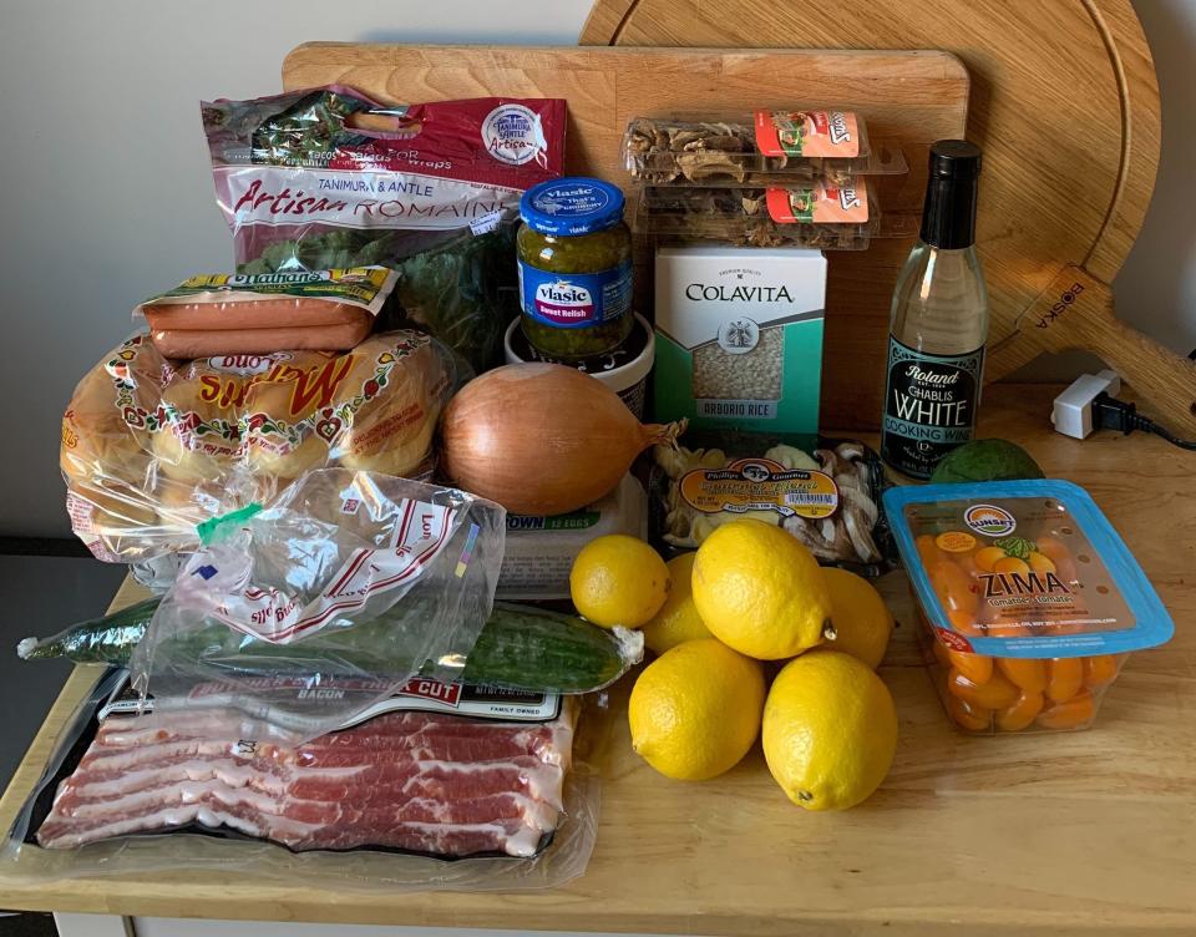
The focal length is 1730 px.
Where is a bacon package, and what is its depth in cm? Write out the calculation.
Position in the image: (324, 794)
Edges: (25, 804), (593, 789)
Apparent size = sqrt((593 - 25)**2 + (804 - 789)**2) = 568 px
True size ~ 32.2 cm
Depth = focal length * true size / apparent size = 1730 * 32.2 / 568 = 98.1 cm
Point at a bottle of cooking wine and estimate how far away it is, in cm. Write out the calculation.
Position in the image: (938, 322)
Edges: (918, 476), (958, 140)
Apparent size = sqrt((958 - 918)**2 + (476 - 140)**2) = 338 px
True size ~ 22.5 cm
Depth = focal length * true size / apparent size = 1730 * 22.5 / 338 = 115.2 cm
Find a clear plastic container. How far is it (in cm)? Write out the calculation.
Position in the image: (770, 216)
Edges: (638, 211), (917, 221)
Apparent size = sqrt((917 - 638)**2 + (221 - 211)**2) = 279 px
True size ~ 18.6 cm
Depth = focal length * true size / apparent size = 1730 * 18.6 / 279 = 115.3 cm
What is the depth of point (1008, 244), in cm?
122.5
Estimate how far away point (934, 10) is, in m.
1.158
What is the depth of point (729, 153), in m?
1.140
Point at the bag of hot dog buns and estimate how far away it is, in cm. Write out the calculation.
Position in the image: (239, 431)
Edges: (64, 476), (467, 375)
Apparent size = sqrt((467 - 64)**2 + (476 - 375)**2) = 415 px
True size ~ 25.3 cm
Depth = focal length * true size / apparent size = 1730 * 25.3 / 415 = 105.5 cm
